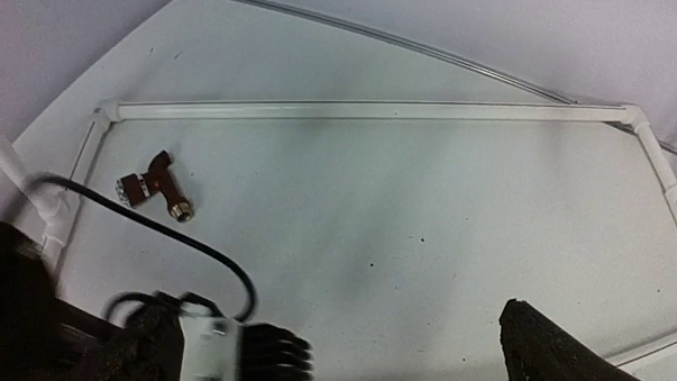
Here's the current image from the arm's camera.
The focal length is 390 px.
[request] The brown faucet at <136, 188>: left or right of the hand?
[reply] left
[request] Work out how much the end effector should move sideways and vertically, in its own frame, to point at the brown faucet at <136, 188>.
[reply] 9.6 inches to the left, then 6.0 inches down
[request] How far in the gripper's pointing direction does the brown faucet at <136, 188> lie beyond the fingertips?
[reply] 11.3 inches
